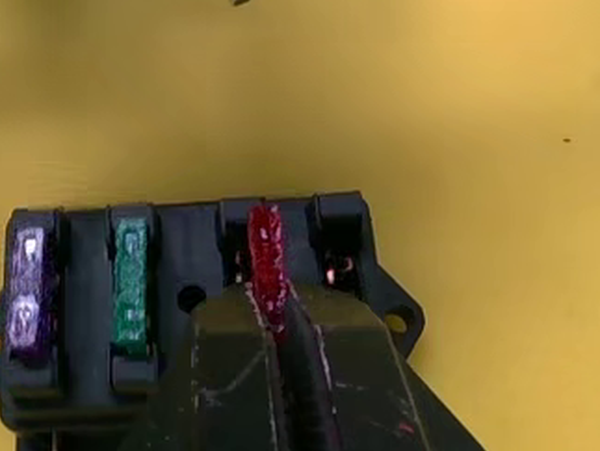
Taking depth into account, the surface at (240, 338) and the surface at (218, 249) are 2 in apart.
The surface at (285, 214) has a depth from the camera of 5 in.
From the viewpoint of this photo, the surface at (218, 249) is 5 in away.
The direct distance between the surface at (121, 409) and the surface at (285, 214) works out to 2 in.
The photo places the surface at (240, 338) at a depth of 3 in.
